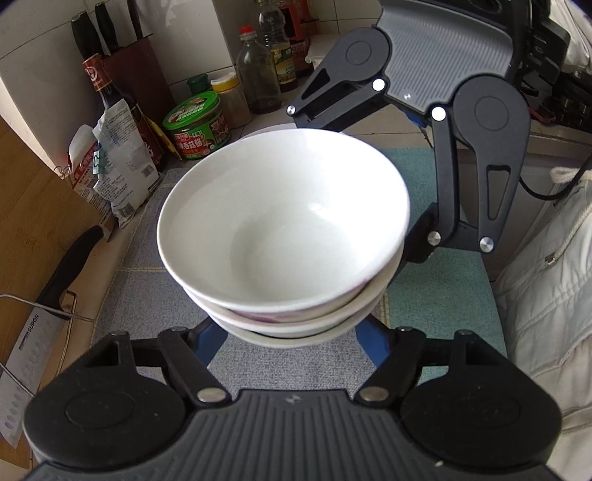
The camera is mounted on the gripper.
[request] How far does the spot at column 185, row 133 lie from the point of view of this shot?
[reply] 381 mm.
[request] How far does the spot at column 165, row 171 lie from the point of view of this shot?
[reply] 430 mm.
[request] How far does the spot at column 503, row 135 lie from the point of view of this shot?
[reply] 86 mm.
